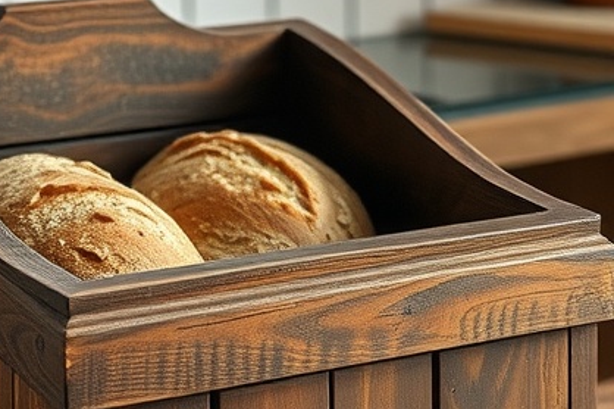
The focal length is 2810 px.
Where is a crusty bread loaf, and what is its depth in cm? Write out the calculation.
Location: (250, 194)
Opposite edges: (138, 172), (367, 215)
Size in the image = sqrt((367 - 138)^2 + (215 - 172)^2) = 233 px
Physical size: about 13.5 cm
Distance = focal length * physical size / size in the image = 2810 * 13.5 / 233 = 162.8 cm
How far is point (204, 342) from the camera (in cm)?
147.9
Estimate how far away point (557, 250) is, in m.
1.55
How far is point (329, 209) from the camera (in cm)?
162.8
